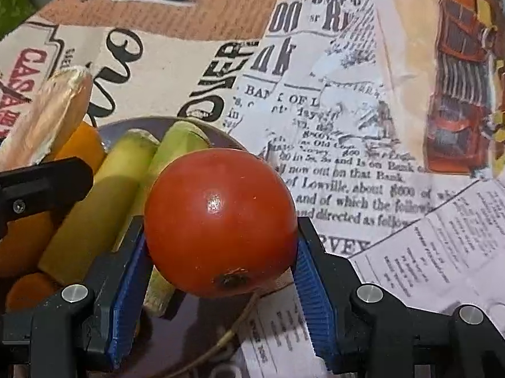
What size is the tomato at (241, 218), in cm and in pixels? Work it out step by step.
True size ~ 4.7 cm
Opposite edges: (145, 233), (294, 210)
Apparent size = sqrt((294 - 145)**2 + (233 - 210)**2) = 151 px
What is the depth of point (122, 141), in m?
0.227
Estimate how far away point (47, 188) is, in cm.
11.8
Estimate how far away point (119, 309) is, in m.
0.076
